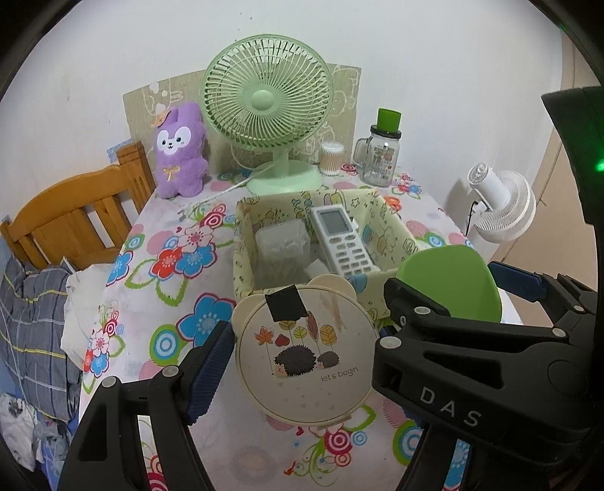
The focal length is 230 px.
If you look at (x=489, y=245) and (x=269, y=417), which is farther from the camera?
(x=489, y=245)

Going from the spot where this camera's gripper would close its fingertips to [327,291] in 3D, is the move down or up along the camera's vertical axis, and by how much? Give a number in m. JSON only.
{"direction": "up", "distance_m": 0.020}

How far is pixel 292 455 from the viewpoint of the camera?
0.172m

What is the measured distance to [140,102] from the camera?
1.162 feet

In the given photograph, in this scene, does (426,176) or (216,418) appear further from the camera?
(426,176)

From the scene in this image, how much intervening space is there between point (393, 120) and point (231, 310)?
47.8 centimetres

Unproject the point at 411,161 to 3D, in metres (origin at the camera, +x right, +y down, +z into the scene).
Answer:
(0.340, -0.330, 0.633)

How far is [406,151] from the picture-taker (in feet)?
1.991

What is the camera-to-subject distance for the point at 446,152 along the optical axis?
0.615 metres

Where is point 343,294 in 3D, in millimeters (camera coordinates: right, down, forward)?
(21, 16, 123)

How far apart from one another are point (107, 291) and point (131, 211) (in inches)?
15.36

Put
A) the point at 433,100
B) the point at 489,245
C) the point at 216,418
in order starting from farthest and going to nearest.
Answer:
1. the point at 489,245
2. the point at 433,100
3. the point at 216,418

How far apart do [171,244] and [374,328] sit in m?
0.382

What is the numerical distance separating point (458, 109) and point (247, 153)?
2.221 feet

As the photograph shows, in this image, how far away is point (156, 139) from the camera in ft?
1.305

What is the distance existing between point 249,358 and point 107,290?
0.363 m

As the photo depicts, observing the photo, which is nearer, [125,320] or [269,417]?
[269,417]

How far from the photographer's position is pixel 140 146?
0.424m

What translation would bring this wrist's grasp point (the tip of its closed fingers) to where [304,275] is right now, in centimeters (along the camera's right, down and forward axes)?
(0.0, -2.0, 16.3)

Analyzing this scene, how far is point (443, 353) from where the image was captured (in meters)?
0.061

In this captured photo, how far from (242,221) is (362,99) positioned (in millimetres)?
486

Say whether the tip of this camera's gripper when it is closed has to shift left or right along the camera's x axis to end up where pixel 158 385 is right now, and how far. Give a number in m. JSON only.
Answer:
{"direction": "left", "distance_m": 0.051}

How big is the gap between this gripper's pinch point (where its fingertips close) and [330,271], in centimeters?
14.6

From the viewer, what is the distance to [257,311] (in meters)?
0.118

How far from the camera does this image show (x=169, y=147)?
39.9 centimetres

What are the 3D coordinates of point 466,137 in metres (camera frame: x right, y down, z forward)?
(0.565, -0.444, 0.573)

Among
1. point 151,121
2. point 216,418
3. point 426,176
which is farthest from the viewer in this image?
point 426,176
